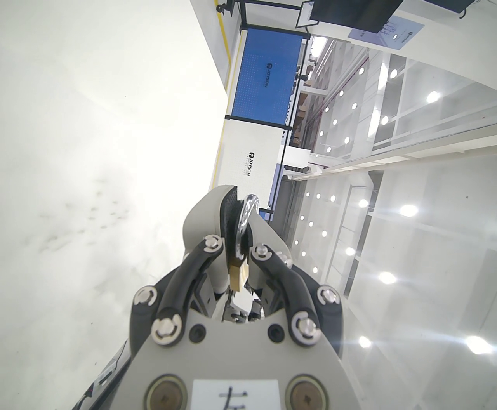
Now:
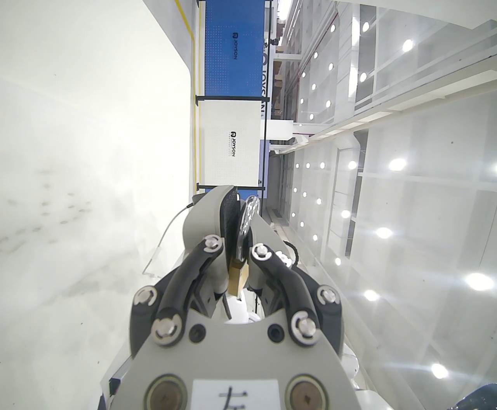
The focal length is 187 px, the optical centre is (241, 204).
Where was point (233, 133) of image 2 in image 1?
[251, 154]
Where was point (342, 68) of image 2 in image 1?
[365, 109]
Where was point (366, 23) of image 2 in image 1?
[395, 70]
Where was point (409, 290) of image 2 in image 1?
[404, 343]
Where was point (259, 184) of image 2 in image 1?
[268, 206]
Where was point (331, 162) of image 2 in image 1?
[342, 197]
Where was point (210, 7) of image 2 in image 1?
[251, 37]
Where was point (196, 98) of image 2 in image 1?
[225, 116]
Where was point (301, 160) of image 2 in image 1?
[312, 189]
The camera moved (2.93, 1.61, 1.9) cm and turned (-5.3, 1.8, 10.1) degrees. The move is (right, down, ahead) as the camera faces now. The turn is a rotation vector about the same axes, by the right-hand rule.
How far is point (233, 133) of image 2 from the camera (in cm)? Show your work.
Same point in image 1: (251, 154)
Lens distortion: small
Without the rotation = (251, 154) rotated by (5.3, -1.8, -10.1) degrees = (235, 135)
Shift in x = 235 - 233 = 2 px, too small to triangulate
Depth by eye ≈ 279.7 cm
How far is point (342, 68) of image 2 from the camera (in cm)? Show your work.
Same point in image 1: (365, 109)
Lens distortion: too large to triangulate
Depth by eye ≈ 432.3 cm
